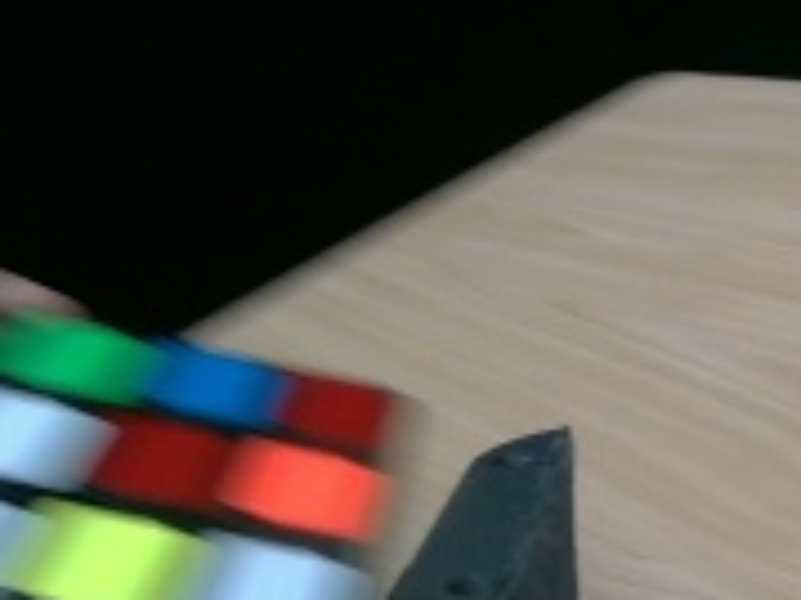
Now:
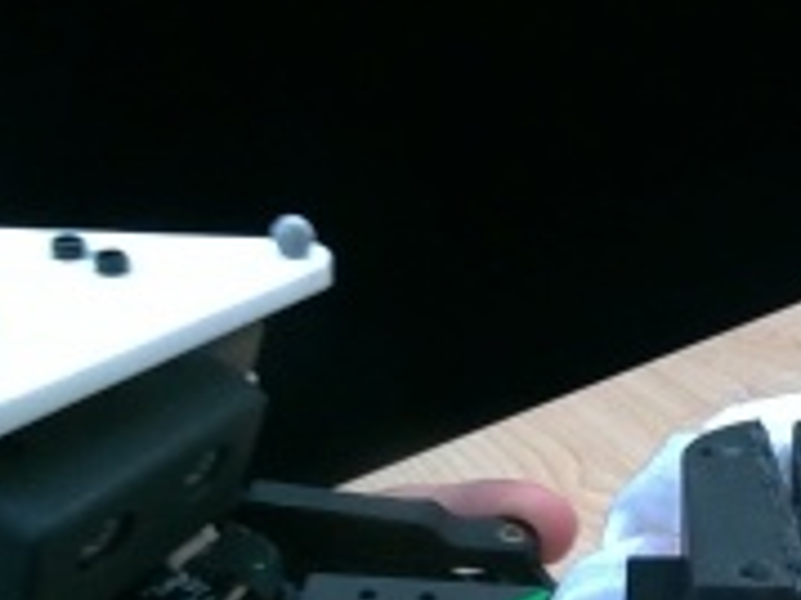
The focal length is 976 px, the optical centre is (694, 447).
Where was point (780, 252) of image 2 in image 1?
[511, 130]
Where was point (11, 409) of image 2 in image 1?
out of view
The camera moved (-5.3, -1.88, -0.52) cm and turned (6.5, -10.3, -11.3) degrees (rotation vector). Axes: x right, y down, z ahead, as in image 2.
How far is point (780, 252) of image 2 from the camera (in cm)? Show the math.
In image 1: (511, 130)
Lens distortion: small
Corrected for the turn = (511, 130) rotated by (-6.5, 10.3, 11.3) degrees = (742, 240)
Shift in x = 742 - 780 = -38 px
Pixels from centre = 742 - 694 = 48 px
Depth = (focal length * move right - pixels from centre * move ahead) / shift = (976 * (-5.3) - 48 * (-0.52)) / (-38) = (-5172.8 - (-24.96)) / (-38) = -5147.84 / (-38) = 135.5 cm
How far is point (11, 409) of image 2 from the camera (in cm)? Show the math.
In image 1: out of view, so can't triangulate
Depth by eye ≈ 10.3 cm
